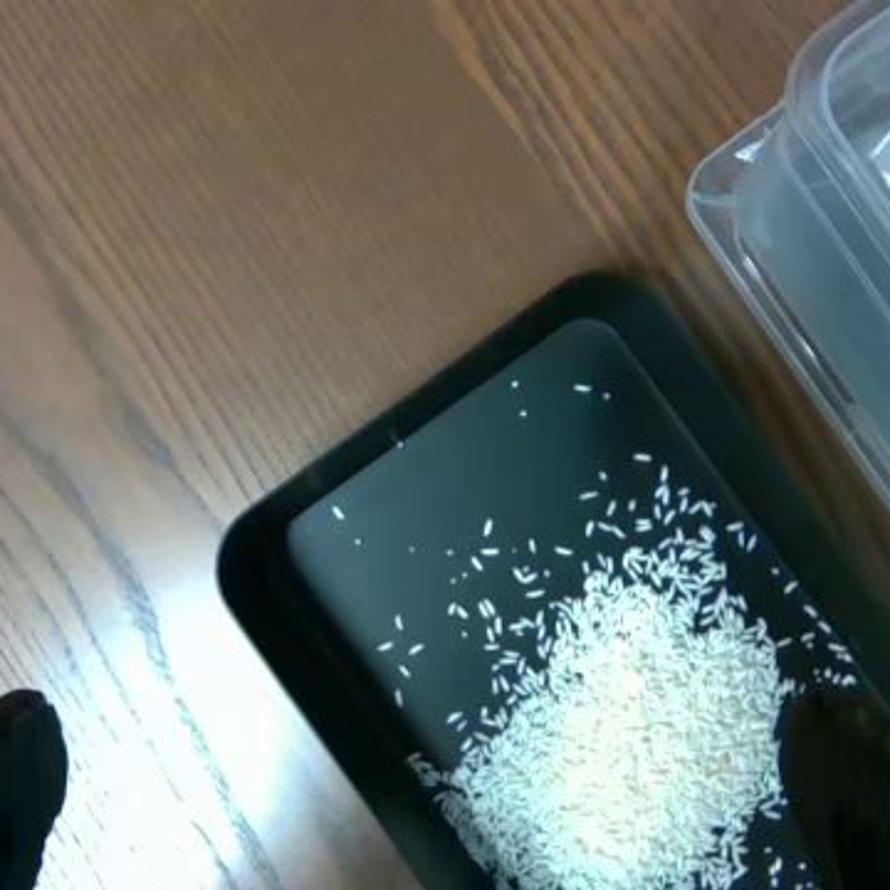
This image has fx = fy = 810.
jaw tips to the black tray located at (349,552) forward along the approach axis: 20.2 centimetres.
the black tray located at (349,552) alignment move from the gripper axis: 2.5 centimetres left, 10.9 centimetres down.
